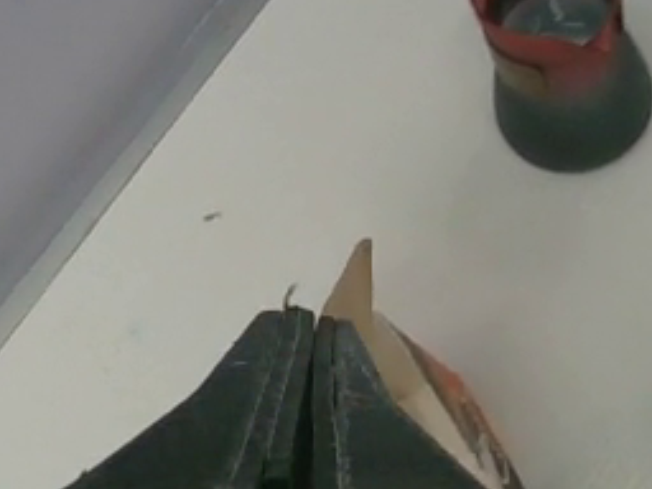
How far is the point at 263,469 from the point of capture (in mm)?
88

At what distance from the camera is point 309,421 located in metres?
0.107

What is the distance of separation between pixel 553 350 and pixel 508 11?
0.585ft

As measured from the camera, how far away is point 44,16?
59.3cm

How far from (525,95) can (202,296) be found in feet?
0.764

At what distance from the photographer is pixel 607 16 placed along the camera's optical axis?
455mm

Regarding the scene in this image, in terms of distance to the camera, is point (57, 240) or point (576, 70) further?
point (57, 240)

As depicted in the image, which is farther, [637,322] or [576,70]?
[637,322]

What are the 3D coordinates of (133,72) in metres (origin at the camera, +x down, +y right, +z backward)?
(-0.116, -0.129, -0.673)

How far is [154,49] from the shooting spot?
676 millimetres

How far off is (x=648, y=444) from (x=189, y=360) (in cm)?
26.6

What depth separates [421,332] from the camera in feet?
1.830

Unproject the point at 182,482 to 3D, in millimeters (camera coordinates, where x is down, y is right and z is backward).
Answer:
(20, -12, -84)

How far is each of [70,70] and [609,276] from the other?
0.352 meters

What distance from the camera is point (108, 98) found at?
2.187 feet

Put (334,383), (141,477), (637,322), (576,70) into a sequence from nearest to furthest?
(141,477) → (334,383) → (576,70) → (637,322)

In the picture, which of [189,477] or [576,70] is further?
[576,70]

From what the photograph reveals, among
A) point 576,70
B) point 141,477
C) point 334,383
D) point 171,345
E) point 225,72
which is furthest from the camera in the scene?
point 225,72

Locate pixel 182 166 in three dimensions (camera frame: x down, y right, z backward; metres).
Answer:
(-0.051, -0.094, -0.655)

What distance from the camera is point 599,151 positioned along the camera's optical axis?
0.543 metres

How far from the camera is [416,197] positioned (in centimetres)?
58.8

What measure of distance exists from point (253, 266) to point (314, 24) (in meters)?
0.170

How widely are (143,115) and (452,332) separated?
0.270 meters
